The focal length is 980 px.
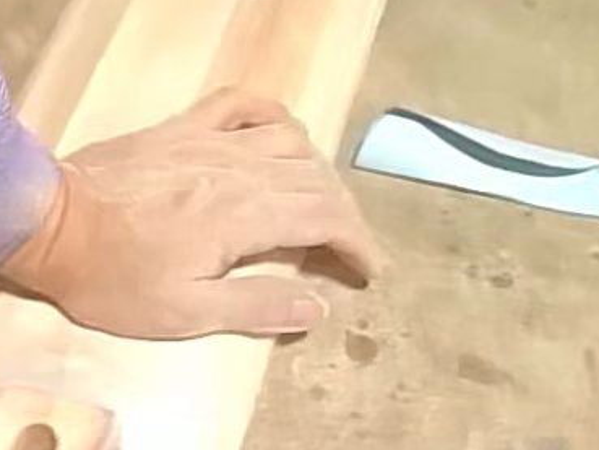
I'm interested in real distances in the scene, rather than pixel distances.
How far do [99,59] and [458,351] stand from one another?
20.6cm

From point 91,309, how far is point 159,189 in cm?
5.1

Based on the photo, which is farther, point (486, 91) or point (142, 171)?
point (486, 91)

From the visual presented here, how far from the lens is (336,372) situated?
0.411 meters

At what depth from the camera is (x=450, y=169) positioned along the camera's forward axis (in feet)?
1.487

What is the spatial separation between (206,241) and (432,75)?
7.18 inches

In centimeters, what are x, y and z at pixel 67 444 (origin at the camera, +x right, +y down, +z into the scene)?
(-7.6, 7.2, 32.3)

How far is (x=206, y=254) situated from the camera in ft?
1.183

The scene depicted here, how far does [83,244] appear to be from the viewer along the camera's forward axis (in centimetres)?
35.3

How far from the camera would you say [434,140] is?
0.453 m

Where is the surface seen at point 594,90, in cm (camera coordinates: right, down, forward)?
(14.7, -6.7, 48.6)

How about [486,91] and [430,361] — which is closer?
[430,361]

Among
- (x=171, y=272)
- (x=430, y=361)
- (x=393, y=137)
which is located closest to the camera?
(x=171, y=272)

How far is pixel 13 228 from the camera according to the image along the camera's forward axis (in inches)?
13.16

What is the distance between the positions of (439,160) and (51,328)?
19.0cm

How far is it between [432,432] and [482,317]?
0.186 ft

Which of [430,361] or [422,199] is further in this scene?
[422,199]

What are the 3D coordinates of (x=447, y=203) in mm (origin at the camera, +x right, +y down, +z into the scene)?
(68, -10, 454)

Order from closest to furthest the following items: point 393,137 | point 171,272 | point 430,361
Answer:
point 171,272, point 430,361, point 393,137

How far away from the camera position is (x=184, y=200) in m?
0.362

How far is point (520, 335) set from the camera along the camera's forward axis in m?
0.417

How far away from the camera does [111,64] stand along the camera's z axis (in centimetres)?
44.4

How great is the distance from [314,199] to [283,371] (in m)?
0.078
